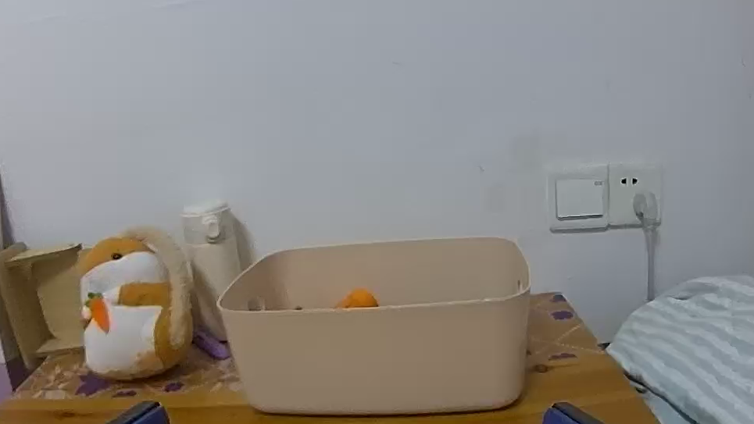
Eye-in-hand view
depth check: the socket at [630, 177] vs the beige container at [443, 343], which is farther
the socket
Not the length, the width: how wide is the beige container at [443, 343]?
10.7 in
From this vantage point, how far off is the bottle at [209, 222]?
27.7 in
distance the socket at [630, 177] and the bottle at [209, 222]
22.2 in
